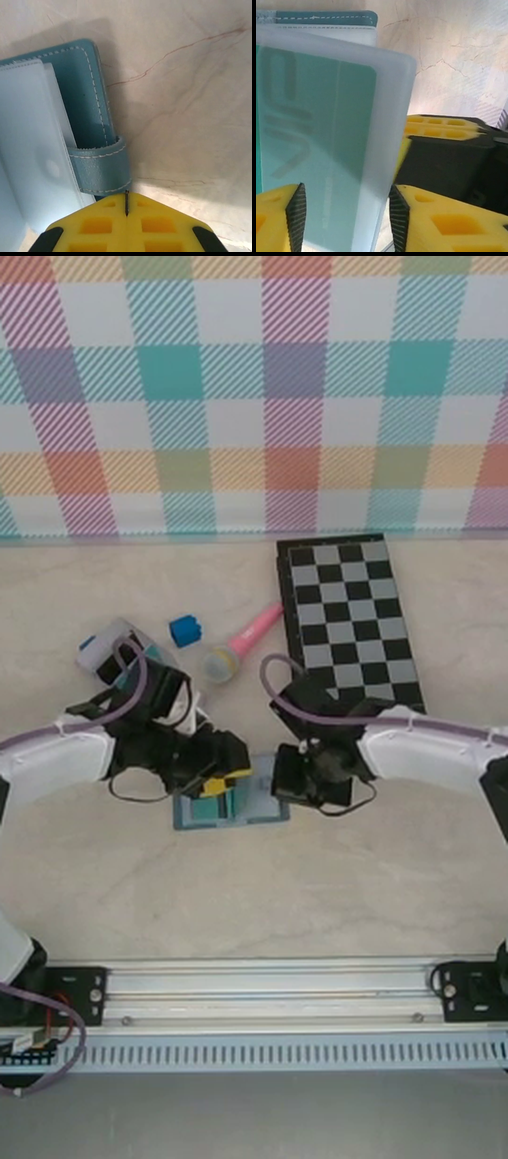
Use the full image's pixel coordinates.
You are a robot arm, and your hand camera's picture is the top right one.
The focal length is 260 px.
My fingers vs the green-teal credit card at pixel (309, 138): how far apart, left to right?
Left 1.4 centimeters.
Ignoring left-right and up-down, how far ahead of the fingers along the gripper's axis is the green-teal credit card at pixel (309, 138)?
1.2 centimeters.
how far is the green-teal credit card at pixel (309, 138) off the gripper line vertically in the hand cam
Up 1.7 centimeters.
